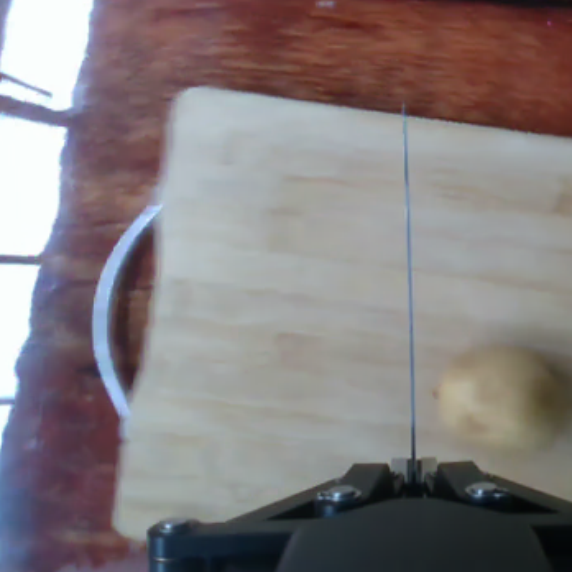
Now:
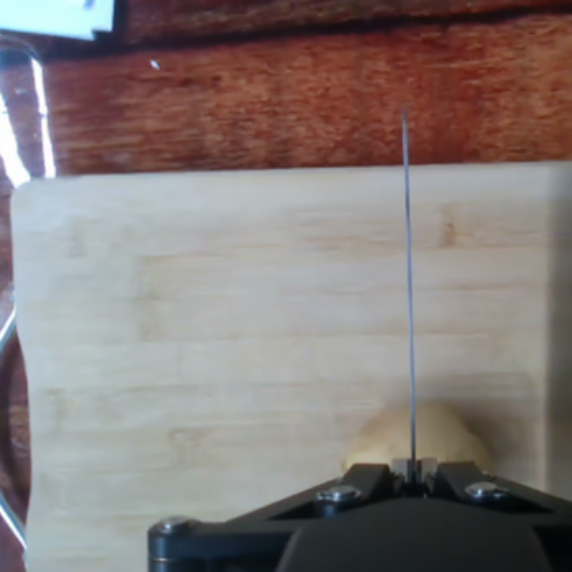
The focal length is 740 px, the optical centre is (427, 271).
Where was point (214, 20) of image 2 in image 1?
out of view
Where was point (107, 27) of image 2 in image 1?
out of view
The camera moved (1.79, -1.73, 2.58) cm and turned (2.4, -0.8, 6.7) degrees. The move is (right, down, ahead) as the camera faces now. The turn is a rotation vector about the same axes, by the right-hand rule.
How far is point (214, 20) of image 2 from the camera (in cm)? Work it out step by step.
In image 1: out of view, so can't triangulate
Estimated depth ≈ 35.9 cm
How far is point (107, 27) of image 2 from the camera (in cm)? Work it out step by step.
In image 1: out of view, so can't triangulate
Estimated depth ≈ 35.4 cm
